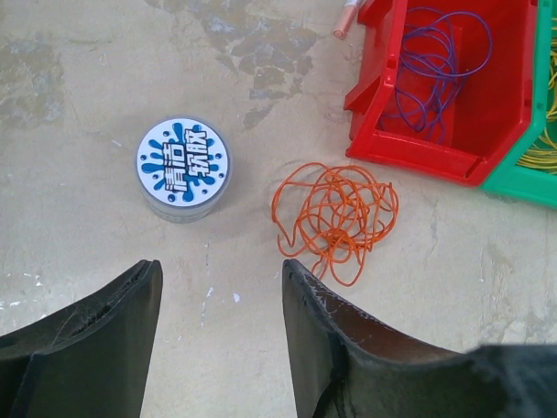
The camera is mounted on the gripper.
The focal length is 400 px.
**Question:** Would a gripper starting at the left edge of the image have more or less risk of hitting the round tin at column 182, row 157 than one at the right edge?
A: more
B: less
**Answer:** A

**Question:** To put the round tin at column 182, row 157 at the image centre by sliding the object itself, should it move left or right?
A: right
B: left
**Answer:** A

